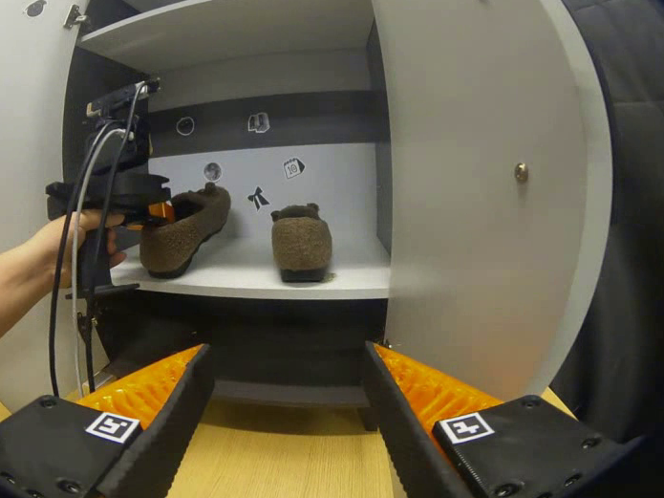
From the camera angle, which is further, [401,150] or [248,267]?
[248,267]

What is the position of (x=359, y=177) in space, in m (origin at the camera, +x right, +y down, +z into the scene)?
(0.062, -0.172, 0.637)

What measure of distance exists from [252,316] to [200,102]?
565 mm

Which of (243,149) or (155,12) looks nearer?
(155,12)

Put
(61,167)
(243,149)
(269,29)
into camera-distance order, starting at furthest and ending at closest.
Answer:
1. (243,149)
2. (269,29)
3. (61,167)

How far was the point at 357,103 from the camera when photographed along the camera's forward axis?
1.935 feet

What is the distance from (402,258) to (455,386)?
0.221m

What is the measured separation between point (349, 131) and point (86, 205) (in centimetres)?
52.7

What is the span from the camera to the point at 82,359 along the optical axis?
0.339 meters

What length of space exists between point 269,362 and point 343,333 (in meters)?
0.166

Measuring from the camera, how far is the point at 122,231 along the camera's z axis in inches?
20.29

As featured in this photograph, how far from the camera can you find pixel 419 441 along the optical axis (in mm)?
74

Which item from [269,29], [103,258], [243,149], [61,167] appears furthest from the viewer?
[243,149]

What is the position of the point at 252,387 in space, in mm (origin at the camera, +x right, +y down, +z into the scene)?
(-113, 244, 415)

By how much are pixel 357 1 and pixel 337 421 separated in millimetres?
800

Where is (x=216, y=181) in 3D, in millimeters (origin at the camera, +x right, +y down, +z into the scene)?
(-256, -170, 630)

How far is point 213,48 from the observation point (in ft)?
1.502

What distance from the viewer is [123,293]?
19.10 inches

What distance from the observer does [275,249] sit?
1.283 feet

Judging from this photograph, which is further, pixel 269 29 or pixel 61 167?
pixel 269 29

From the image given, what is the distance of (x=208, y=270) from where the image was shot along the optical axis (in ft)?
1.408

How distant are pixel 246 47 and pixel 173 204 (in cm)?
40.3

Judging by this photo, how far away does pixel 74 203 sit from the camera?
22.1 cm
